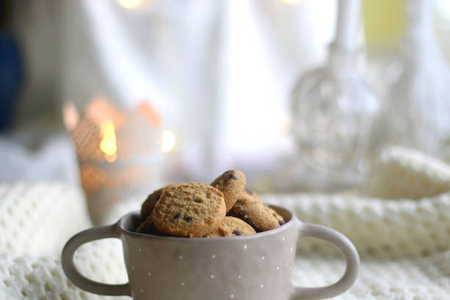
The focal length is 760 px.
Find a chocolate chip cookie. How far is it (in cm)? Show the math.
Location: (188, 209)
Edges: (153, 217), (224, 201)
Span in pixels = √((224 − 153)² + (217 − 201)²) = 73 px
Real span ≈ 4.3 cm
Depth = focal length × real span ÷ span in pixels = 760 × 4.3 ÷ 73 = 44.8 cm
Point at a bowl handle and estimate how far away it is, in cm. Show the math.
Location: (75, 272)
Edges: (81, 231), (101, 294)
Span in pixels = √((101 − 81)² + (294 − 231)²) = 66 px
Real span ≈ 4.2 cm
Depth = focal length × real span ÷ span in pixels = 760 × 4.2 ÷ 66 = 48.4 cm
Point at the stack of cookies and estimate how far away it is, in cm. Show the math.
Location: (206, 209)
Edges: (140, 211), (280, 215)
Span in pixels = √((280 − 140)² + (215 − 211)²) = 140 px
Real span ≈ 8.5 cm
Depth = focal length × real span ÷ span in pixels = 760 × 8.5 ÷ 140 = 46.1 cm
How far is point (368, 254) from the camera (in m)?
0.613
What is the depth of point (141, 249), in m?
0.456
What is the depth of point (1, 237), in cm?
56.9
